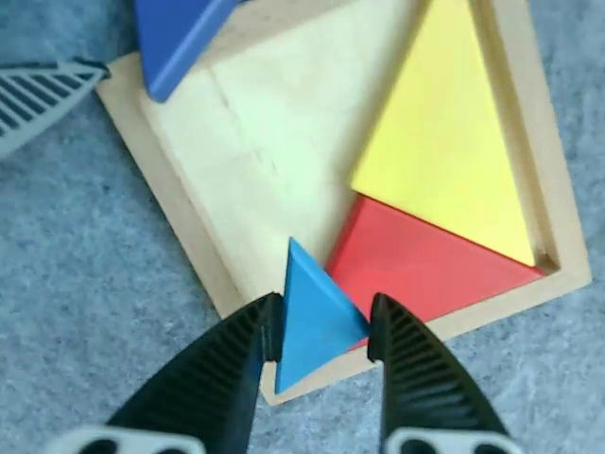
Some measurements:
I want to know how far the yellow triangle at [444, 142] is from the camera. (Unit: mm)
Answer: Around 127 millimetres.
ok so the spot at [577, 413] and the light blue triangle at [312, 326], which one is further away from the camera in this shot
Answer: The spot at [577, 413].
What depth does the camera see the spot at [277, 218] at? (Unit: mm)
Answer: Around 139 millimetres.
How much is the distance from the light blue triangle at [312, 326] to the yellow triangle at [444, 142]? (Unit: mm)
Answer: Around 66 millimetres.
